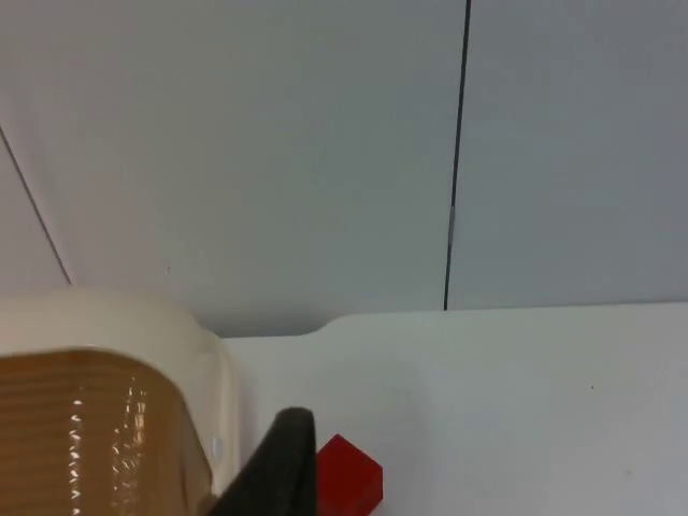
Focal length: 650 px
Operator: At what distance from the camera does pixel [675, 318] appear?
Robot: 695mm
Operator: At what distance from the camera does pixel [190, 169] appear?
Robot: 583mm
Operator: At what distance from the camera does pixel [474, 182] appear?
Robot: 599mm
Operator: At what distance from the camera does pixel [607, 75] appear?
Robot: 528mm
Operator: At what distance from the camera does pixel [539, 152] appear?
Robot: 578mm
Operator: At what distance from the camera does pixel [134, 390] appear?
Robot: 369mm
